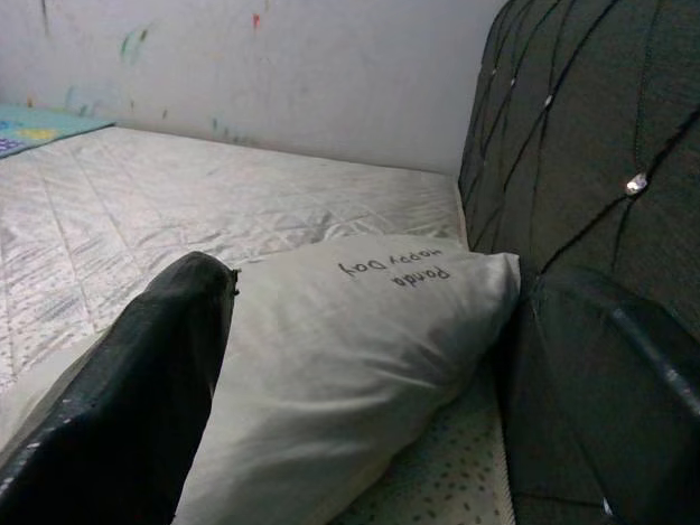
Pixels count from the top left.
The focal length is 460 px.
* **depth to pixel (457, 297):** 53 centimetres.
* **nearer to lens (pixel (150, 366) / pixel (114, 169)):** Pixel (150, 366).
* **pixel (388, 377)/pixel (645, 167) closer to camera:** Pixel (645, 167).
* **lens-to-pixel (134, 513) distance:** 6 centimetres.
